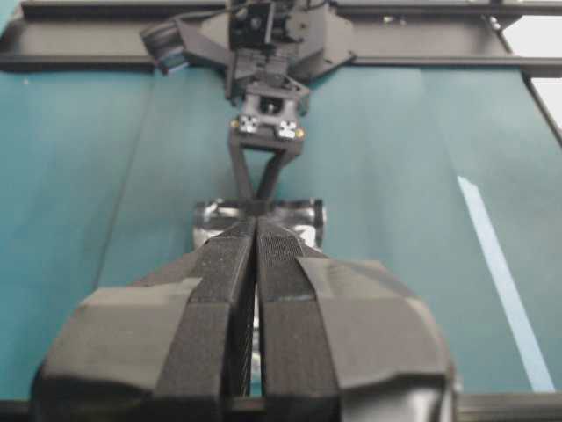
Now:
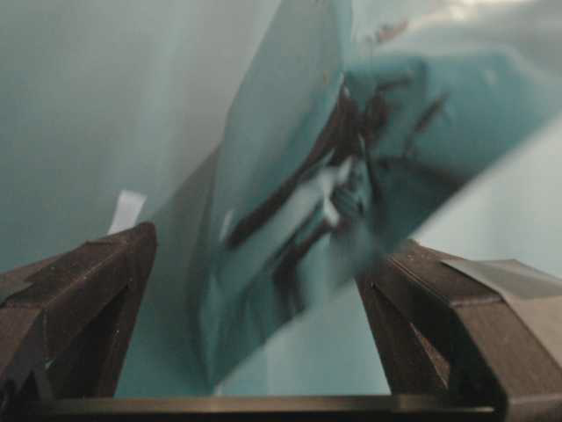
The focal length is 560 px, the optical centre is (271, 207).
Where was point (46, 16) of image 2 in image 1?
[146, 261]
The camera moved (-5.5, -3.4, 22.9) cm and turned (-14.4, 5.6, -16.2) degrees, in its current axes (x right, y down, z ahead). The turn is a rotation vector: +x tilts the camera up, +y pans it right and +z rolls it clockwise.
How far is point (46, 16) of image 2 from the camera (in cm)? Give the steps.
In image 1: (146, 261)
Lens distortion: small
With the camera's turn undone = (146, 261) rotated by (14.4, -5.6, 16.2) degrees = (95, 74)
Disparity in y = 74 - 16 = 58 px
Pixels from centre = 74 - 207 = -133 px
Depth = (focal length × move down - pixels from centre × move ahead) / disparity = (560 × (-3.4) - (-133) × 22.9) / 58 = (-1904 - (-3045.7)) / 58 = 1141.7 / 58 = 19.7 cm
